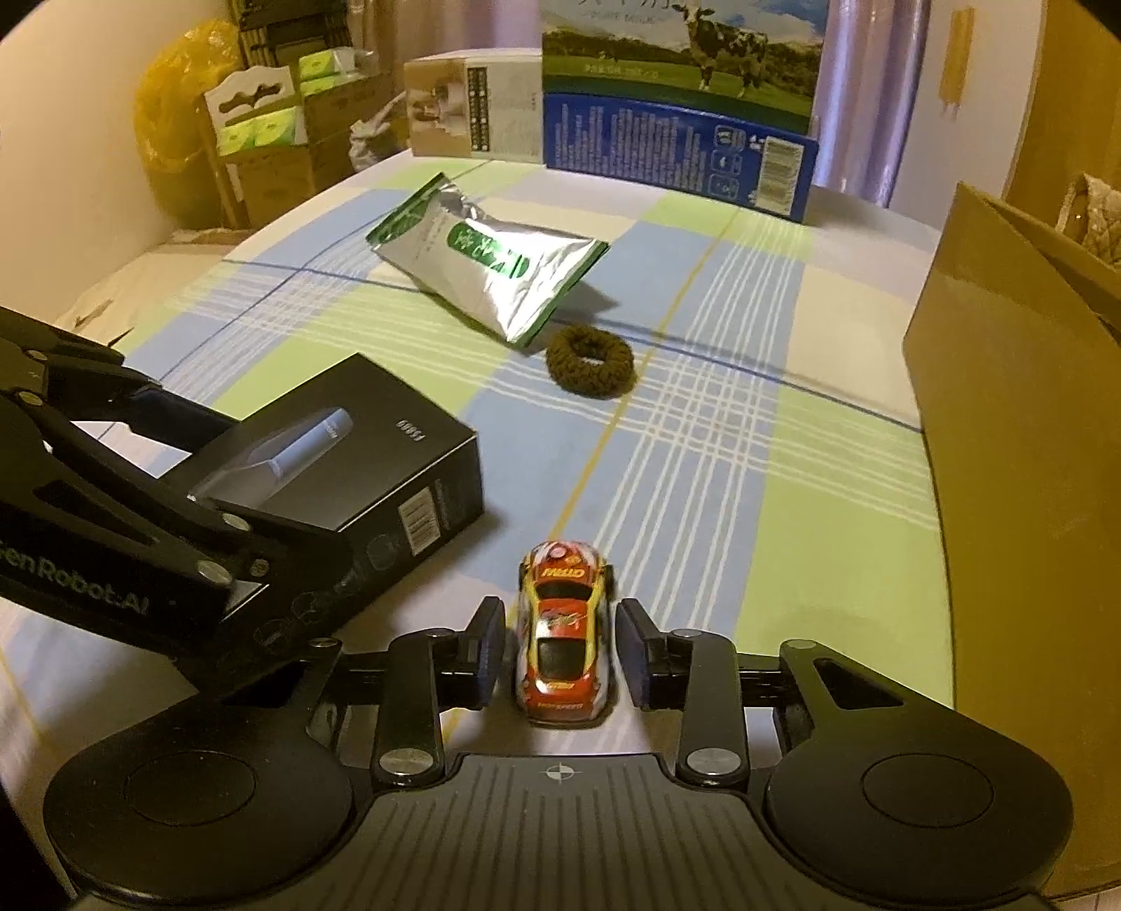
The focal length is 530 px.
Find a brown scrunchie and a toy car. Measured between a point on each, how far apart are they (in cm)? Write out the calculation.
Brown scrunchie: at (569, 355), depth ≈ 25.4 cm
Toy car: at (566, 586), depth ≈ 14.1 cm
Gap across the image ≈ 9.2 cm
Depth gap = 25.4 − 14.1 = 11.3 cm
Straight-line distance = √(gap across the image² + depth gap²) = √(9.2² + 11.3²) = 14.6 cm
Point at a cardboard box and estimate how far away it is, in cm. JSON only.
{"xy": [1002, 447], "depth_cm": 15.3}
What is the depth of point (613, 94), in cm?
40.5
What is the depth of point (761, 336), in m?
0.29
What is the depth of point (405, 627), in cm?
17.3
